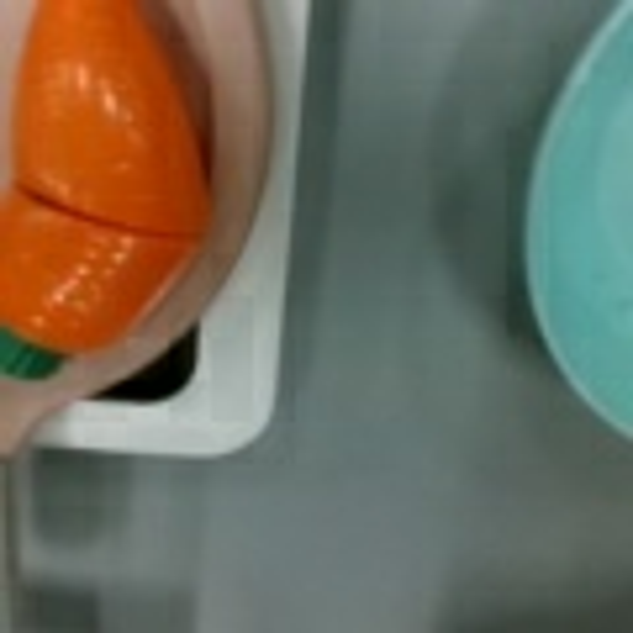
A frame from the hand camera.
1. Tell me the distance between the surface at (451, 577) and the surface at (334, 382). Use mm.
Just about 80 mm.
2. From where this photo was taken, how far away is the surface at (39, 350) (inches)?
Maybe 6.3 in.
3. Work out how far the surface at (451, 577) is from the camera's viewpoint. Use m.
I'd estimate 0.263 m.
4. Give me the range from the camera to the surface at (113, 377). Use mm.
It's roughly 175 mm from the lens.
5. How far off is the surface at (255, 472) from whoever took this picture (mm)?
About 246 mm from the camera.
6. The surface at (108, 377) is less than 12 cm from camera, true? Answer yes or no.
No.
